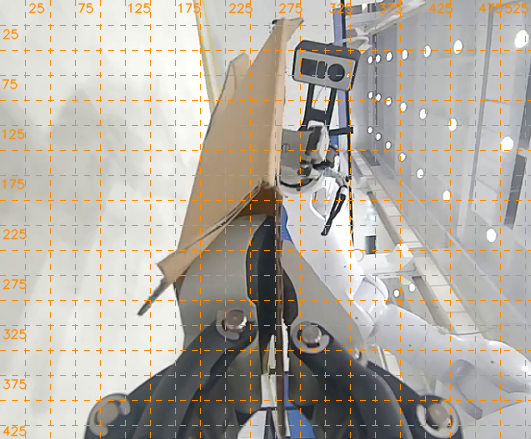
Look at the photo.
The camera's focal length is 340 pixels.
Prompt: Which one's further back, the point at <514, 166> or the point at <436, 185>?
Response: The point at <436, 185>, I'd say.

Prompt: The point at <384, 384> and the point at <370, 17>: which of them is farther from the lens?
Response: The point at <370, 17> is further.

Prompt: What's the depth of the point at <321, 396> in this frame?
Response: Approximately 0.08 metres.

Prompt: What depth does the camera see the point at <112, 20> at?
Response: Maybe 0.34 metres.

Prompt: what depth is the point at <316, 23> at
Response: Maybe 2.75 metres.

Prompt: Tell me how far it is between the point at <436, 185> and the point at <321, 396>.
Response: The distance is about 6.73 metres.

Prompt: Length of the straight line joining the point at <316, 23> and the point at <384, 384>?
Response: Estimated: 3.14 metres.

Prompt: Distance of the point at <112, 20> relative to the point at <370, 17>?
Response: About 6.55 metres apart.

